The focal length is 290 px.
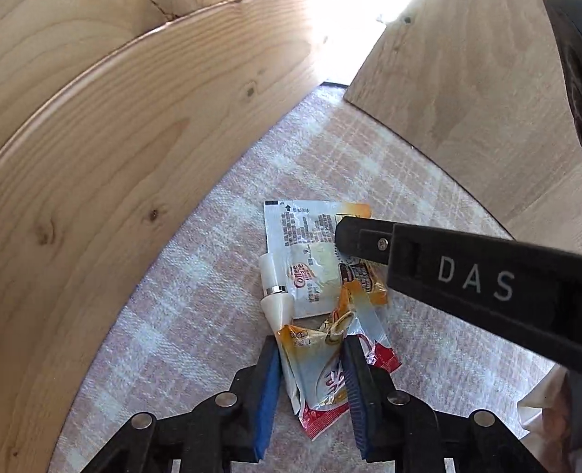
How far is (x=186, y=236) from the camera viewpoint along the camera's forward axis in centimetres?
12.0

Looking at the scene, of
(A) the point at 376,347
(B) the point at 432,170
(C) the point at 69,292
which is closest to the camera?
(C) the point at 69,292

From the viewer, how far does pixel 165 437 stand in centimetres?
5.8

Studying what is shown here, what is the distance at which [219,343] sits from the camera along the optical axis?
104 mm

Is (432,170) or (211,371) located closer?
(211,371)

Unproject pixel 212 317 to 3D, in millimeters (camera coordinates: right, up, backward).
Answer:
(-32, -31, -107)

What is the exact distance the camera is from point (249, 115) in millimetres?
143

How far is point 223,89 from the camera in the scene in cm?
11.4

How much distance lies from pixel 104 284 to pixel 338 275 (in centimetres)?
10.1

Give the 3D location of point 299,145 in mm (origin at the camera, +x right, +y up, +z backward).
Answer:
(4, 52, -156)

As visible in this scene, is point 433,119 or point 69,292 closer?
point 69,292

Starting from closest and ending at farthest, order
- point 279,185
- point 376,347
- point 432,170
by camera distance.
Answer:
point 376,347 < point 279,185 < point 432,170

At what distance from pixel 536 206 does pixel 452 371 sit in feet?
0.521

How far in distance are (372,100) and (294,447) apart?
0.716 feet

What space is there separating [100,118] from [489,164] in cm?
23.2

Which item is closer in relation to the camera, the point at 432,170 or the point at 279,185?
the point at 279,185

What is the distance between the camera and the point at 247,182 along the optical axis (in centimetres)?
13.8

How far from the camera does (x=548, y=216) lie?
16.3 cm

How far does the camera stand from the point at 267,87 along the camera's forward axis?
14.3cm

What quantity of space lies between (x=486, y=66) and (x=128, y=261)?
0.236 m

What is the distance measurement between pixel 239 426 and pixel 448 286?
69mm

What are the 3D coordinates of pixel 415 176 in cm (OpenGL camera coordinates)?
(7.8, 4.0, -16.8)

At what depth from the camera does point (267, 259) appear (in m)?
0.121
